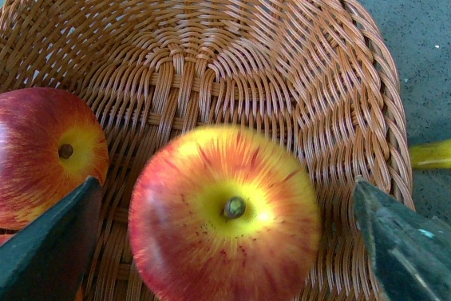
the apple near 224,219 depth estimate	4 inches
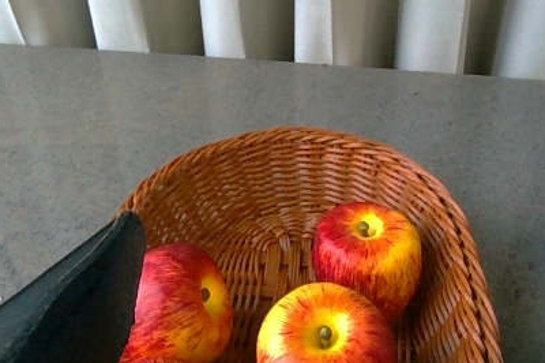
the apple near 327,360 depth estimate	10 inches
